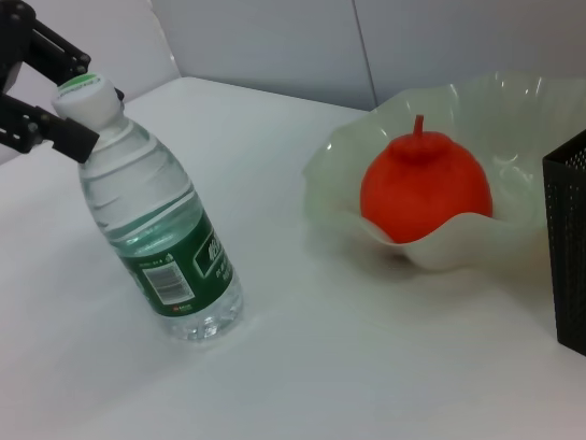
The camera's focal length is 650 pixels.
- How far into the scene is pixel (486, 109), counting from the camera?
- Along the camera's viewing axis, pixel (486, 109) is 0.501 meters out.
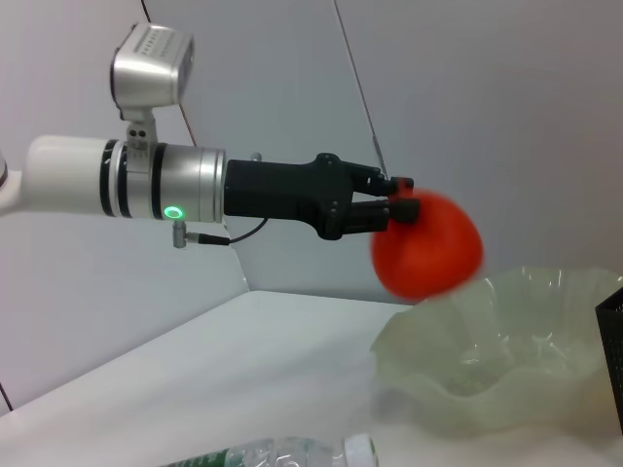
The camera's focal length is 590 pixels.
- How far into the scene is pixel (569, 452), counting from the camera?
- Along the camera's viewing axis, pixel (569, 452) is 0.386 meters out.
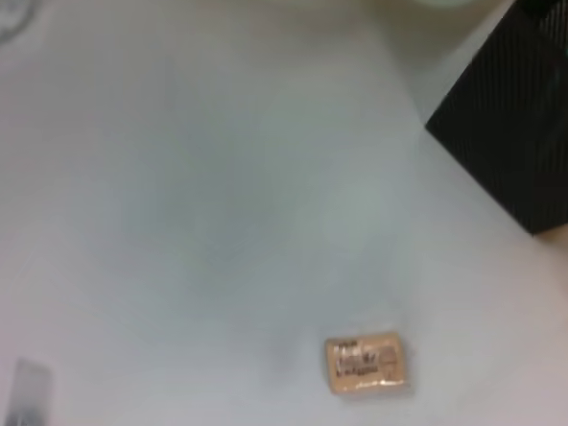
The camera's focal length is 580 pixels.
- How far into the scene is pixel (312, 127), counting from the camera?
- Along the camera's viewing axis, pixel (312, 127) is 0.279 meters out.
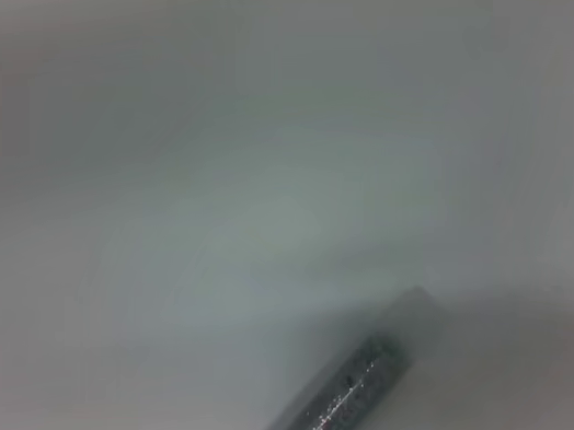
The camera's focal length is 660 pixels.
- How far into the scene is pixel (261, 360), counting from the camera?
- Along the camera's viewing axis, pixel (261, 360) is 0.203 meters out.
